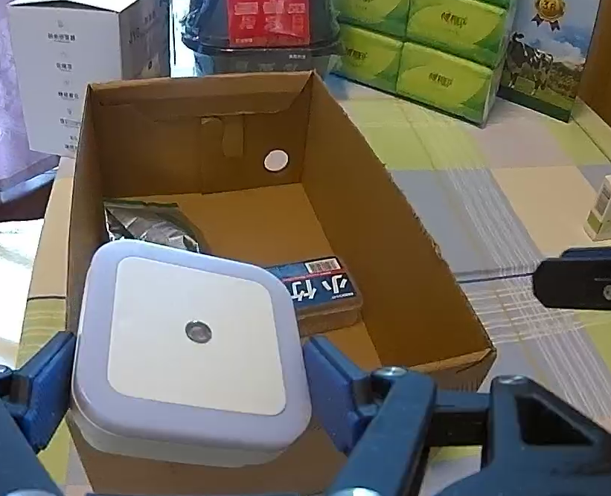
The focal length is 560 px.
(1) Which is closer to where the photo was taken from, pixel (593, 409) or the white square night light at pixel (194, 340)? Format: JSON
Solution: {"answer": "white square night light at pixel (194, 340)"}
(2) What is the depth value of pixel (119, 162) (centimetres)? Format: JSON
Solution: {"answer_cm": 50.3}
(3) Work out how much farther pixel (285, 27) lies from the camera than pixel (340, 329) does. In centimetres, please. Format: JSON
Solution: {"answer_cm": 20.2}
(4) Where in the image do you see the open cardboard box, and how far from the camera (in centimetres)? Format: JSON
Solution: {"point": [391, 199], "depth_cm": 38.0}
